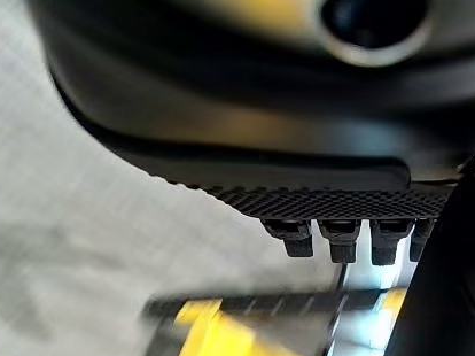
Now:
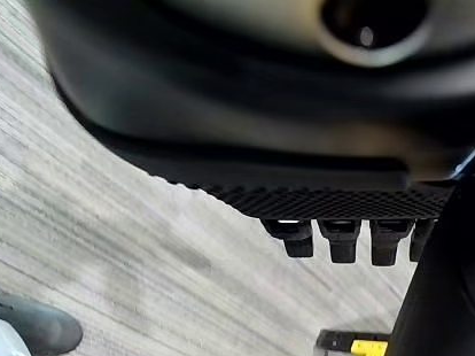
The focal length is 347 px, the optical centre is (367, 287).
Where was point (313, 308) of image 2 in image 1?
[134, 272]
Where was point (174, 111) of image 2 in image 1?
on the gripper
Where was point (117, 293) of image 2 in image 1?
out of view
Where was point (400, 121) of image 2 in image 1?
on the gripper
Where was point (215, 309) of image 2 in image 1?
out of view
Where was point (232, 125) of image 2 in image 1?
on the gripper
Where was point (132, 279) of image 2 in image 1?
out of view
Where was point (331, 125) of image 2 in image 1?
on the gripper
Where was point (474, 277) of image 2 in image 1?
on the gripper
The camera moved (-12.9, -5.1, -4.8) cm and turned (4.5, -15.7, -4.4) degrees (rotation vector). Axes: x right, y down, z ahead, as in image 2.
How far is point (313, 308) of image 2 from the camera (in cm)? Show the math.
Match in image 1: (134, 272)
Lens distortion: small
Corrected for the turn = (134, 272) rotated by (-4.5, 15.7, 4.4) degrees = (254, 287)
Disparity in x = 254 − 313 = -59 px
Pixels from centre = 254 − 367 = -113 px
Depth = (focal length × move right − pixels from centre × move ahead) / disparity = (347 × (-12.9) − (-113) × (-4.8)) / (-59) = (-4476.3 − 542.4) / (-59) = -5018.7 / (-59) = 85.1 cm
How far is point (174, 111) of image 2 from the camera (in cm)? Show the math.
Match in image 1: it moves with the camera, so can't triangulate
Depth ≈ 5.6 cm
